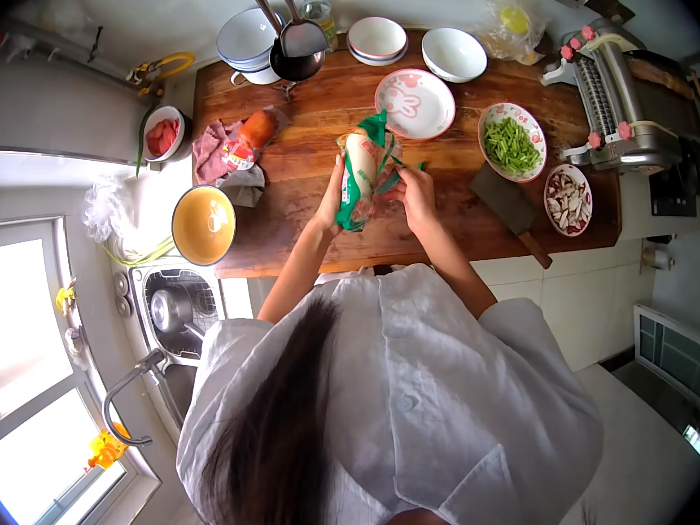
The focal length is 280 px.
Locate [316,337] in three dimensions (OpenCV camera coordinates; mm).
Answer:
(-30, 69, 245)

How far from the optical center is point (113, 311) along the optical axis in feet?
2.17

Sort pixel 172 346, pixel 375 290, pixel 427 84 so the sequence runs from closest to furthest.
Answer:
1. pixel 375 290
2. pixel 427 84
3. pixel 172 346

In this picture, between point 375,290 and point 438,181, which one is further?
point 438,181

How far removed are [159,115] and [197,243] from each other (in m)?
0.38

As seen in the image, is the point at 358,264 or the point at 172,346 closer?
the point at 358,264

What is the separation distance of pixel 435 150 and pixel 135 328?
1.04m

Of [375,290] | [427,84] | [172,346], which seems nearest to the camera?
[375,290]

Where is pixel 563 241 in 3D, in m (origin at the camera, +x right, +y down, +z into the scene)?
(0.562, -0.051, 0.563)

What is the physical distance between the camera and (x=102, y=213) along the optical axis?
1.791 feet

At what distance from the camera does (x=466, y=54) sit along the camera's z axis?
0.46 m

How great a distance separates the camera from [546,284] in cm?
137.5

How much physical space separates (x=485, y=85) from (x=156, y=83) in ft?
2.80

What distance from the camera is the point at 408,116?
52.8 centimetres

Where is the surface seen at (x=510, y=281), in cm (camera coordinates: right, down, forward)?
(97.6, 12.1, 147.5)

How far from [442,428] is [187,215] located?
0.61 meters

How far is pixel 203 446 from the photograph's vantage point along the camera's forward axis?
15.6 centimetres

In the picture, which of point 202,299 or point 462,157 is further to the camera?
point 202,299

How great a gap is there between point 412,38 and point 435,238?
0.50 metres

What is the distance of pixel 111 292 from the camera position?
66.7 centimetres

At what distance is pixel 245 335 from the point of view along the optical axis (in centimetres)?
30.4

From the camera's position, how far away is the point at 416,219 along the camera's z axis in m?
0.39

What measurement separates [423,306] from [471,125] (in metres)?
0.48
